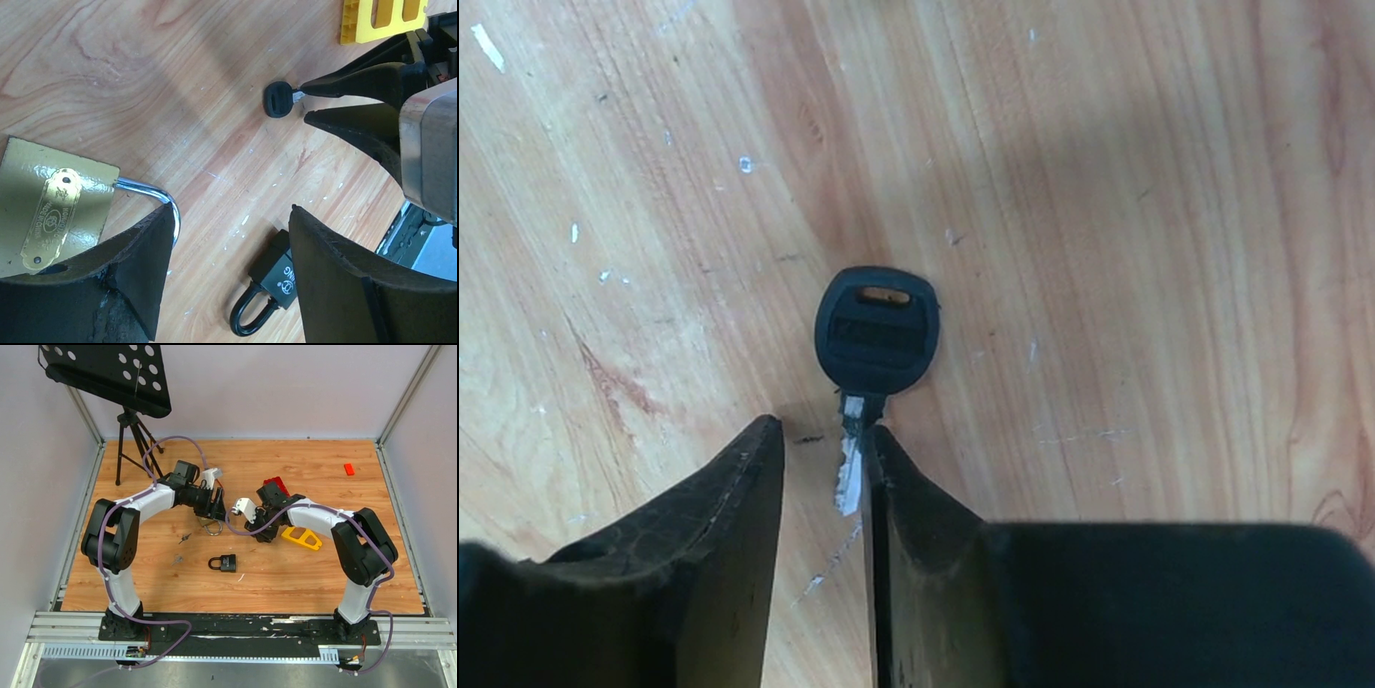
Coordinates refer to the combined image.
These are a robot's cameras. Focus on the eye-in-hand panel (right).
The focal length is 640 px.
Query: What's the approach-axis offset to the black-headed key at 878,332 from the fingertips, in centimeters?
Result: 1.1 cm
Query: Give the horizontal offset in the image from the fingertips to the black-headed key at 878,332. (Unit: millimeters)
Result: right by 13 mm
